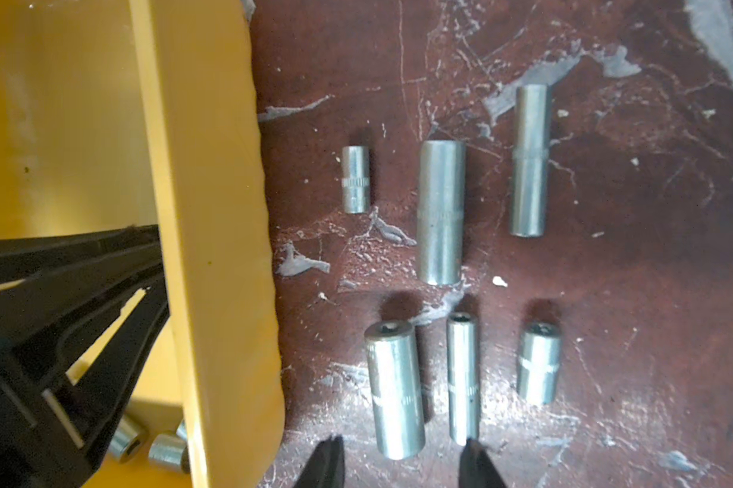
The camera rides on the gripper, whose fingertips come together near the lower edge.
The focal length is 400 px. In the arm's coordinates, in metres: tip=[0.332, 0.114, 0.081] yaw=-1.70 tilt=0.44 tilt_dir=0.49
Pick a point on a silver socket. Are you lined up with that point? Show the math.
Silver socket: pixel (391, 345)
Spot straight below the gripper: (442, 353)
Error right in the image ~ -0.018 m
Error up in the image ~ 0.005 m
Image right, in the arm's axes = (cos(yaw), sin(yaw)) = (cos(-1.70), sin(-1.70)) = (-0.129, -0.992)
Image up, in the arm's axes = (-sin(yaw), cos(yaw)) = (0.992, -0.129)
Move = error right * image right + error up * image up = -0.018 * (-0.129, -0.992) + 0.005 * (0.992, -0.129) = (0.007, 0.017) m
Goal = tip + move = (0.332, 0.114) + (0.007, 0.017) = (0.339, 0.131) m
Length of the move = sqrt(0.007**2 + 0.017**2) = 0.018 m
Lined up (within 0.02 m)? 0.018 < 0.02, so yes
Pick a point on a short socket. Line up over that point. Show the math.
Short socket: pixel (356, 157)
Spot straight below the gripper: (442, 353)
Error right in the image ~ -0.034 m
Error up in the image ~ 0.071 m
Image right, in the arm's axes = (cos(yaw), sin(yaw)) = (cos(-1.70), sin(-1.70)) = (-0.129, -0.992)
Image up, in the arm's axes = (-sin(yaw), cos(yaw)) = (0.992, -0.129)
Move = error right * image right + error up * image up = -0.034 * (-0.129, -0.992) + 0.071 * (0.992, -0.129) = (0.075, 0.025) m
Goal = tip + move = (0.332, 0.114) + (0.075, 0.025) = (0.407, 0.139) m
Length of the move = sqrt(0.075**2 + 0.025**2) = 0.079 m
Lined up already (within 0.02 m)? 0.079 >= 0.02, so no
